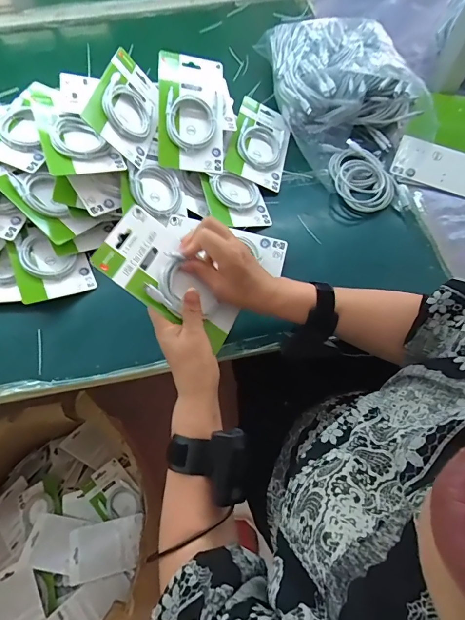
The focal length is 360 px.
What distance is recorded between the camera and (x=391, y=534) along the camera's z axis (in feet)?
0.745

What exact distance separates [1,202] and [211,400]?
0.423 m

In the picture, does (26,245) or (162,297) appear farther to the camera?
(26,245)

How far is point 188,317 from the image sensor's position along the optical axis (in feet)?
1.325

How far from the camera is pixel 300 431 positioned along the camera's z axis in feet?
1.693

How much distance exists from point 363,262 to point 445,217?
152 mm

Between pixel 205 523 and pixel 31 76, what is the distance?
1143 mm

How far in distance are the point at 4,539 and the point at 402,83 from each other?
1270 millimetres

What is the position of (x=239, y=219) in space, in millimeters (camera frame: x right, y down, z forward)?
(11, -144, 578)

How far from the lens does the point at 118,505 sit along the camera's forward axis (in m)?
0.847

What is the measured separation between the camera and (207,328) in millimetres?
506

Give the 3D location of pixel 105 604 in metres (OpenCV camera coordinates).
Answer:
(-0.261, 0.605, 0.748)

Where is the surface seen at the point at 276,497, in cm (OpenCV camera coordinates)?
(6.1, 25.8, 50.0)

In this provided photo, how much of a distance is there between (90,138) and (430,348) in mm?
531

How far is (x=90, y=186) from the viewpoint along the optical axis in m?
0.519

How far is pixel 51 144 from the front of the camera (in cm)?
50.9

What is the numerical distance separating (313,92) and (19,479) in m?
1.129

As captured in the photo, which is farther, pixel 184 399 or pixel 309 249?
pixel 309 249

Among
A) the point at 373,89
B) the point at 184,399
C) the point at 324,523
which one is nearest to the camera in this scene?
the point at 324,523

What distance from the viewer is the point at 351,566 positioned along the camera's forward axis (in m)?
0.210

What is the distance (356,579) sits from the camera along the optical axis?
0.203 metres

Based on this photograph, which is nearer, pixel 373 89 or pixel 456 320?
pixel 456 320

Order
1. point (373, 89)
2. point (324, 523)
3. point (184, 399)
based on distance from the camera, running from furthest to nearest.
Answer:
point (373, 89)
point (184, 399)
point (324, 523)
